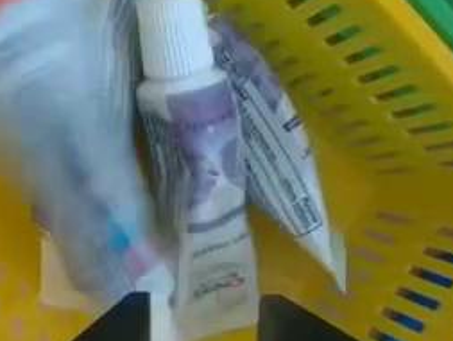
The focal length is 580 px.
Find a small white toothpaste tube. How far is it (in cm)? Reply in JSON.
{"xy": [187, 101], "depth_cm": 13.5}
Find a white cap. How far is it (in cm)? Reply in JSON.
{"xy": [170, 11], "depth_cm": 13.3}
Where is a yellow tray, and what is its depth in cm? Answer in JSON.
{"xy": [444, 203], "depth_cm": 16.9}
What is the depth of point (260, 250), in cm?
18.3
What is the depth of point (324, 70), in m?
0.157
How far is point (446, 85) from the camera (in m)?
0.136
